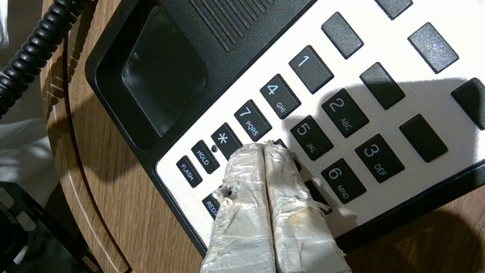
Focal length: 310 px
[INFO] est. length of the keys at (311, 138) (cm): 1.5
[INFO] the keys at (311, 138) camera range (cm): 11.4
